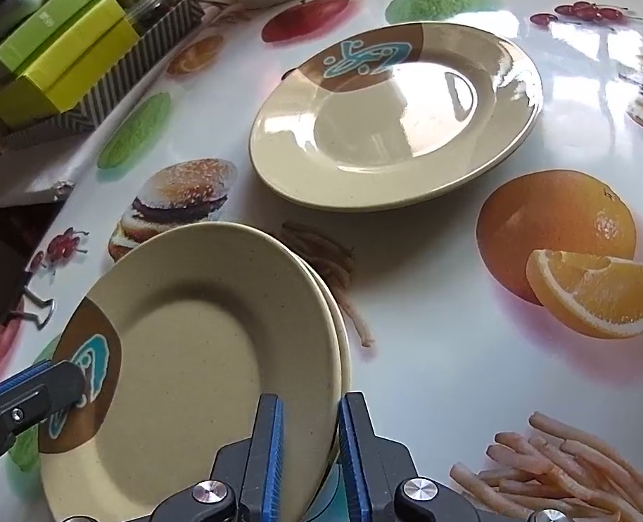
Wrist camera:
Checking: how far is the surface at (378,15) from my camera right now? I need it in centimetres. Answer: 29.1 cm
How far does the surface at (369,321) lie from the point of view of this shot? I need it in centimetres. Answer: 15.8 cm
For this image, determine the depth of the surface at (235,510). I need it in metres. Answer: 0.073 m
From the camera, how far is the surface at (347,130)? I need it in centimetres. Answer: 21.2 cm
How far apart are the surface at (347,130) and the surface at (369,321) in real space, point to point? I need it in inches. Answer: 4.1 in
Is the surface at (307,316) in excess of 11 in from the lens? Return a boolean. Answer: False
